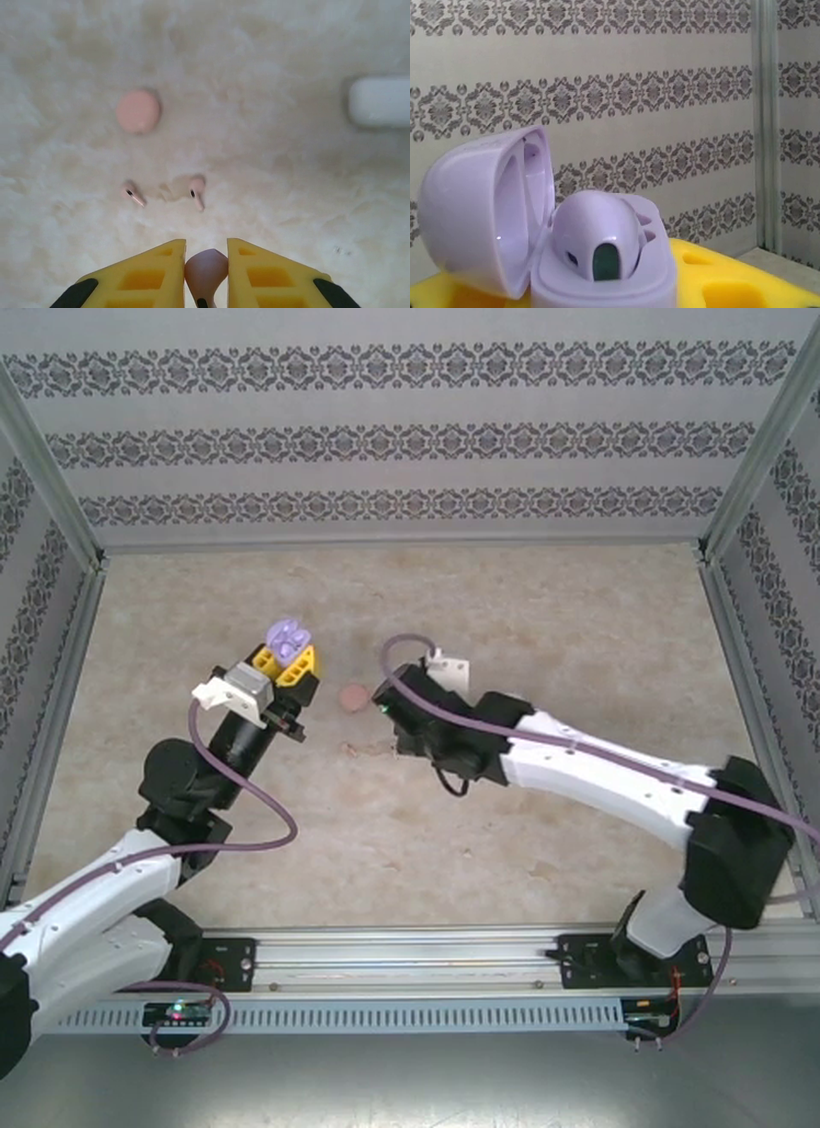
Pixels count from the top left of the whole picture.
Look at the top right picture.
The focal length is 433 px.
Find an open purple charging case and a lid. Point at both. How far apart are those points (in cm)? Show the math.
Open purple charging case: pixel (600, 291), depth ~ 5.5 cm
Lid: pixel (486, 214), depth ~ 5.8 cm
Difference across the image ~ 1.8 cm
Depth difference = 5.8 - 5.5 = 0.3 cm
Total distance = sqrt(difference across the image**2 + depth difference**2) = sqrt(1.8**2 + 0.3**2) = 1.8 cm
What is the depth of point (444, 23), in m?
0.564
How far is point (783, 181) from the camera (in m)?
0.890
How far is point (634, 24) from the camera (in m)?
0.731
